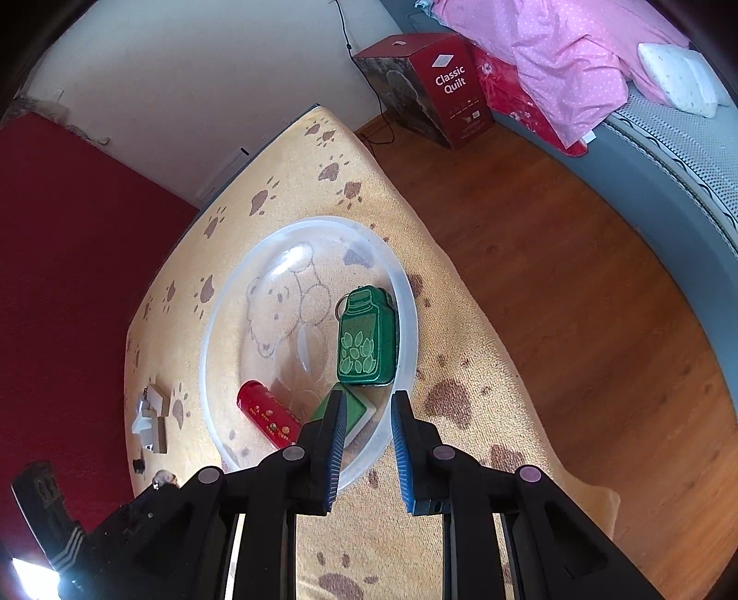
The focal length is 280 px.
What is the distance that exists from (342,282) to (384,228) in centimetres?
5.8

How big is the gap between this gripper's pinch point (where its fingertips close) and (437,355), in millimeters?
67

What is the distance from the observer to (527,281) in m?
0.802

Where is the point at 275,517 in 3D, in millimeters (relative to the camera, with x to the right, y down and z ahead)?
(-22, 45, 53)

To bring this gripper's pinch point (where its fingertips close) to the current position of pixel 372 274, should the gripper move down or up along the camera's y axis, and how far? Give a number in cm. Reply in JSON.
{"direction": "up", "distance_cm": 7.6}

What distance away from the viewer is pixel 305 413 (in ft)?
0.707

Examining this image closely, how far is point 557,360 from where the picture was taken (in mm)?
698

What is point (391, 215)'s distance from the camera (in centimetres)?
22.8

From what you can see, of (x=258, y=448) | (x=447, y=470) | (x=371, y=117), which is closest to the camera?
(x=447, y=470)

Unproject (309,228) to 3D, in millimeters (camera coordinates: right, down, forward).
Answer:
(-53, -83, 231)

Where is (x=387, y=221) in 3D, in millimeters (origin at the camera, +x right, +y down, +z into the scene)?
(14, -87, 228)

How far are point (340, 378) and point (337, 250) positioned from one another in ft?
0.385

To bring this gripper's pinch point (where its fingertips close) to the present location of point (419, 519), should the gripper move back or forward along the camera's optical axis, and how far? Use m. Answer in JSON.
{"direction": "forward", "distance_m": 0.023}

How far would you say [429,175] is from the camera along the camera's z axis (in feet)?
3.639

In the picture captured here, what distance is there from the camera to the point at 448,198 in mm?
1029

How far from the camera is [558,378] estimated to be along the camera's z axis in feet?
2.242

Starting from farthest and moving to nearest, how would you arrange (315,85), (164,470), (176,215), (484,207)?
1. (176,215)
2. (315,85)
3. (484,207)
4. (164,470)

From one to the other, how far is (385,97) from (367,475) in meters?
1.561

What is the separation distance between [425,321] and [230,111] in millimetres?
1565

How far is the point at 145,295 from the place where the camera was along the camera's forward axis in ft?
1.839

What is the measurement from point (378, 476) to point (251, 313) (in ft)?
0.679

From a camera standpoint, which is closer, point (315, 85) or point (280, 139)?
point (280, 139)

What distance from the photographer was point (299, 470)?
73mm

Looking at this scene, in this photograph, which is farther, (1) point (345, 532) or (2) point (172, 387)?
(2) point (172, 387)

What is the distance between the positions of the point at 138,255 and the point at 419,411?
1241mm

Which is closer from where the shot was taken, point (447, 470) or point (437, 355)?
point (447, 470)

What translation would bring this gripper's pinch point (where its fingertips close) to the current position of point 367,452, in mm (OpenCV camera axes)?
(-3, 35, 19)
